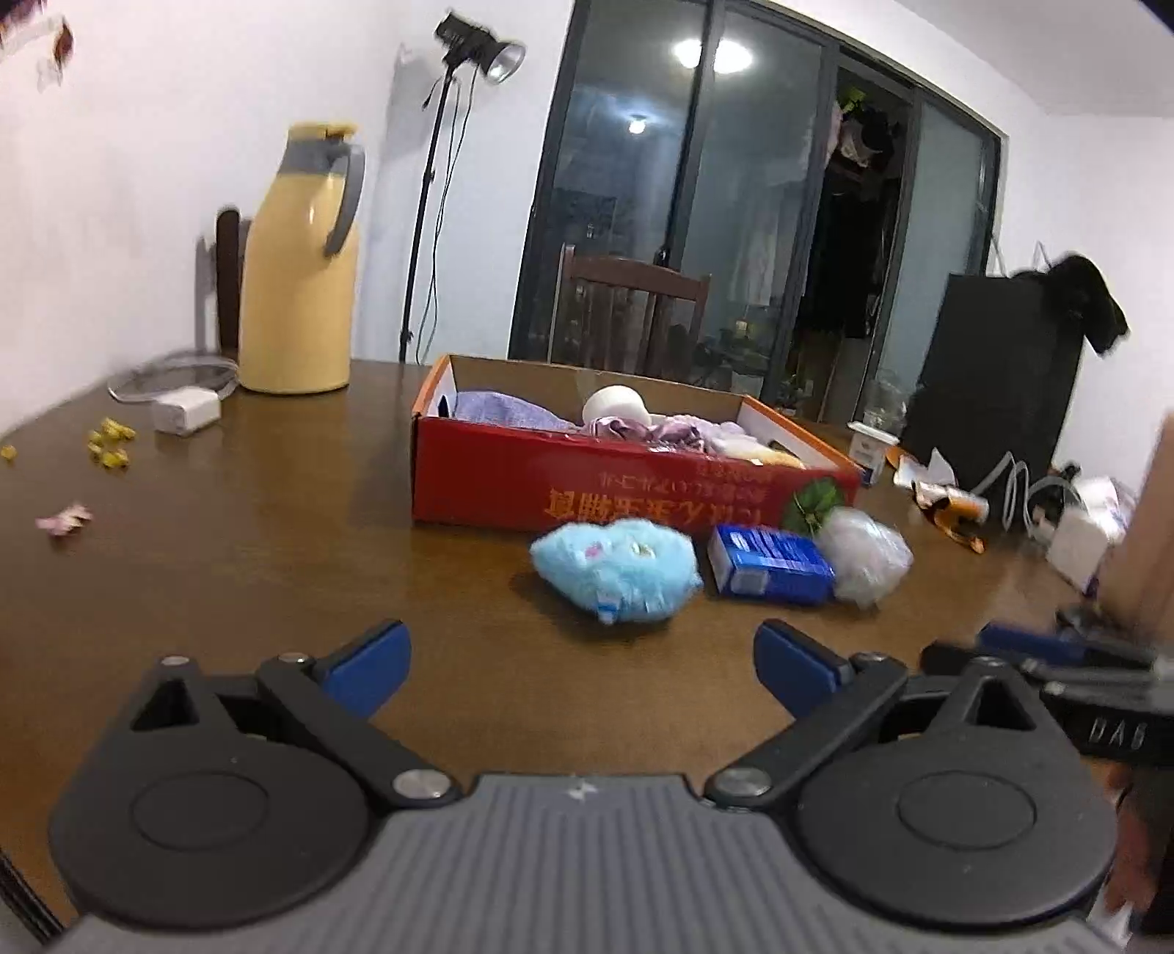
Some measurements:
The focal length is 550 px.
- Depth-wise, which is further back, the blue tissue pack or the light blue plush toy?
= blue tissue pack
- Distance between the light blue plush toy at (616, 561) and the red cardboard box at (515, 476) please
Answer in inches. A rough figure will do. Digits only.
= 4
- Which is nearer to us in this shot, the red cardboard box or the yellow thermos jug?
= red cardboard box
